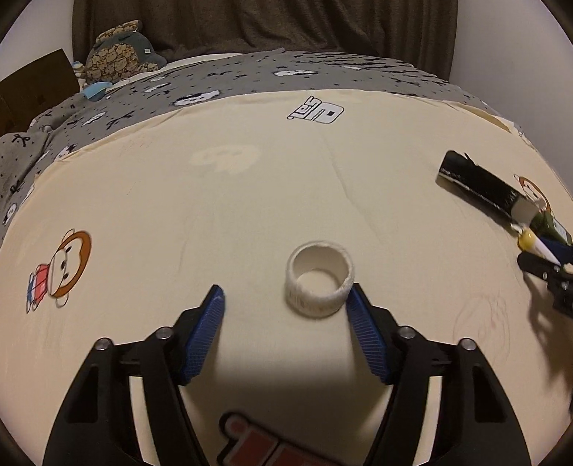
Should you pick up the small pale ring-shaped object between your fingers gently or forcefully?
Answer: Gently
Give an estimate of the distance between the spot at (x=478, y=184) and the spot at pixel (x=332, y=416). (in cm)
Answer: 22.6 centimetres
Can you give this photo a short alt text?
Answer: A small pale ring-shaped object sits on a cream printed cloth between two black gripper fingers.
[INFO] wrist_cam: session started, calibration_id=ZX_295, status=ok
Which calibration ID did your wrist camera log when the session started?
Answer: The logged calibration ID was ZX_295.
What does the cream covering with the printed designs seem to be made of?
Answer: Fabric
